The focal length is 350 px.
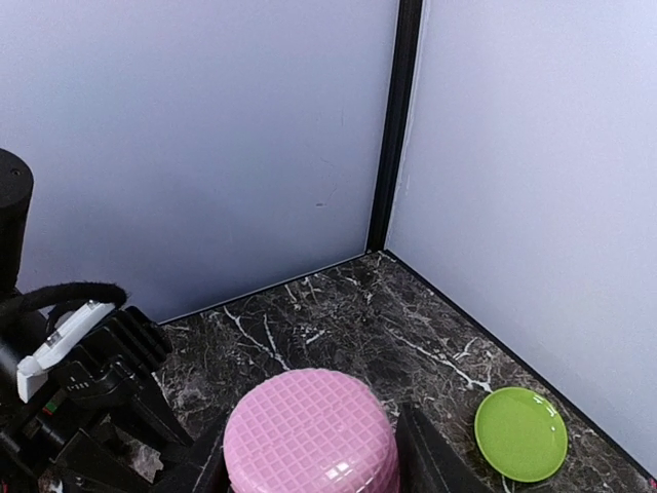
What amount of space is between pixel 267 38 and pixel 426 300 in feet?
1.67

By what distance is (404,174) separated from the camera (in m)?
0.67

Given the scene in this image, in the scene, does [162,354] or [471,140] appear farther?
[471,140]

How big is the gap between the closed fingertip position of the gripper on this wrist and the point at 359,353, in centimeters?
43.4

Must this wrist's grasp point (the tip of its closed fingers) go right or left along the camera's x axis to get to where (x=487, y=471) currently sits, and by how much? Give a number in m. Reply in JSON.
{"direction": "right", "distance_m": 0.213}

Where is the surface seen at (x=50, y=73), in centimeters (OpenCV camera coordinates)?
(-31.8, -20.6, 29.7)

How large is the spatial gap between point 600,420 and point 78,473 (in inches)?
25.79

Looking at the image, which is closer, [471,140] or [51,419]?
[51,419]

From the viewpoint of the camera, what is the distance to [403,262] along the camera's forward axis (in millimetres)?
738

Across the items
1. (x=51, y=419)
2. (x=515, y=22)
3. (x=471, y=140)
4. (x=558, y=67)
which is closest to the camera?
(x=51, y=419)

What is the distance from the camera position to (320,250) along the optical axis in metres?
0.72

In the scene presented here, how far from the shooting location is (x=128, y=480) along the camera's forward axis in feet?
0.42

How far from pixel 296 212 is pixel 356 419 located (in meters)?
0.57

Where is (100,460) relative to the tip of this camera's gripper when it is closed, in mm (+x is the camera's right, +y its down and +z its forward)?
(-105, 50, 30)

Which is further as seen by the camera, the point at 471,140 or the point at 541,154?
the point at 471,140

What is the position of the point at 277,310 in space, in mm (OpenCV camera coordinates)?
(-68, 105, 573)

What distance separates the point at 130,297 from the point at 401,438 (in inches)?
21.67

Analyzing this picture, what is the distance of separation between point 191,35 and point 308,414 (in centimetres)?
46.3

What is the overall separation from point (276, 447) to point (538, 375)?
0.60 metres

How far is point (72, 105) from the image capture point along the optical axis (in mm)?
335

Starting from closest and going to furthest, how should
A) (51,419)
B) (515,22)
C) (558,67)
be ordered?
(51,419) < (558,67) < (515,22)

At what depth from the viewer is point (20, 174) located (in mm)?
129

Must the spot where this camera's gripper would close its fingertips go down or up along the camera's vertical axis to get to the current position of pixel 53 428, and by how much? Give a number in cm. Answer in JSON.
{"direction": "down", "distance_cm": 3.2}

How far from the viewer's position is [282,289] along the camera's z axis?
0.62 meters

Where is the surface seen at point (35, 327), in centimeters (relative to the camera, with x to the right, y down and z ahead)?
(-15.7, 4.4, 14.7)

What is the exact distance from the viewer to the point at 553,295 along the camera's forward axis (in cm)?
45.2

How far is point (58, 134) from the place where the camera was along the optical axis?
0.34 metres
